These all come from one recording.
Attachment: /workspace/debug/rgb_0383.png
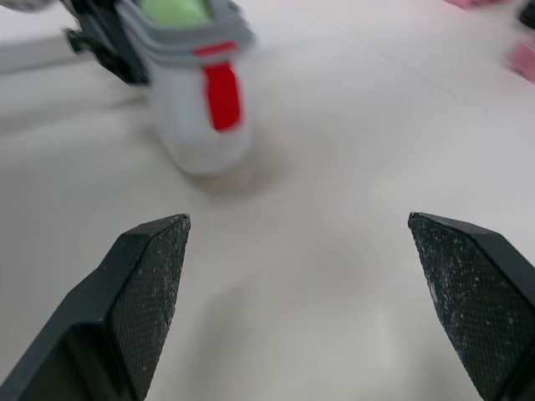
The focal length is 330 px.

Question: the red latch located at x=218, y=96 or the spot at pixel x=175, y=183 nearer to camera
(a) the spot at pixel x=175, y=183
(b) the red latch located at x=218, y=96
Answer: (b) the red latch located at x=218, y=96

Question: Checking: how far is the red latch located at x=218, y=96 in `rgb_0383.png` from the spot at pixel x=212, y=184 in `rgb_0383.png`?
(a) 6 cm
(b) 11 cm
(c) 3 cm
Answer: (a) 6 cm

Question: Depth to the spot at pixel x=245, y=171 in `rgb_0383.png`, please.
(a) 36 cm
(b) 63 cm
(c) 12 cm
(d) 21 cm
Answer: (d) 21 cm

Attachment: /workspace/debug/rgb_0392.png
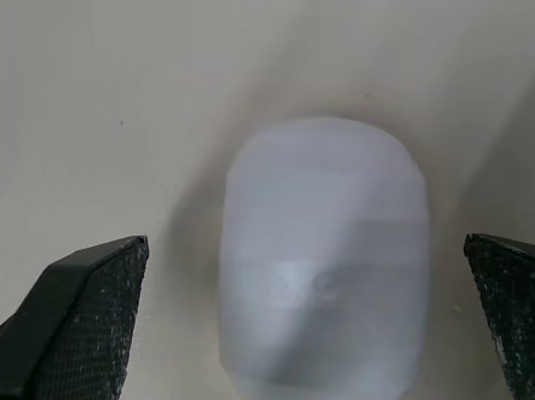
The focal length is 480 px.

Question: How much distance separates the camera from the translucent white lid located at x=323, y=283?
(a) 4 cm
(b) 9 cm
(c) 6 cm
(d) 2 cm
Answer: (b) 9 cm

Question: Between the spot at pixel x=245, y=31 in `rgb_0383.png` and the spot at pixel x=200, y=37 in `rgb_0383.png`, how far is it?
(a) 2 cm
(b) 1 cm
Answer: (a) 2 cm

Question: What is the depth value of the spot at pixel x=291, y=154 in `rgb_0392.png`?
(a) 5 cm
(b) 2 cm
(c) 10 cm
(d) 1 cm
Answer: (c) 10 cm

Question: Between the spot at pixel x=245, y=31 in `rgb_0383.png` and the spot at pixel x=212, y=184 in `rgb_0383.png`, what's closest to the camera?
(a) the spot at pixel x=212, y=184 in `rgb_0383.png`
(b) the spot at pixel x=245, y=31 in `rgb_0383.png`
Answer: (b) the spot at pixel x=245, y=31 in `rgb_0383.png`

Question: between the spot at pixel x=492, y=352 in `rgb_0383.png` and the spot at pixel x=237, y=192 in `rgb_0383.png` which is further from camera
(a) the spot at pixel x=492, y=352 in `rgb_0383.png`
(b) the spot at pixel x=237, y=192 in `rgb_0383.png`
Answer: (b) the spot at pixel x=237, y=192 in `rgb_0383.png`

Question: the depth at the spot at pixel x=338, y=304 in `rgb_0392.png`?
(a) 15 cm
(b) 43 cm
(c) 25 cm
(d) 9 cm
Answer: (d) 9 cm

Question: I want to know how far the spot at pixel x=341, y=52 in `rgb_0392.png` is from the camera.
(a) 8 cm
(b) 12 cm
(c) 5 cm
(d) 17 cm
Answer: (b) 12 cm

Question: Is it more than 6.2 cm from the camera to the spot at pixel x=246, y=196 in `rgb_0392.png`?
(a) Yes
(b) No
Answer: (a) Yes

